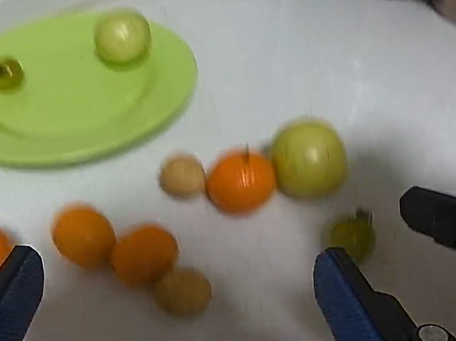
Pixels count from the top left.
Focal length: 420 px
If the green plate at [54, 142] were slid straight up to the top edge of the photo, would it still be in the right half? no
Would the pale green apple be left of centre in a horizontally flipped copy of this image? no
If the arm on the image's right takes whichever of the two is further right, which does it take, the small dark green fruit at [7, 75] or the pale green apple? the pale green apple
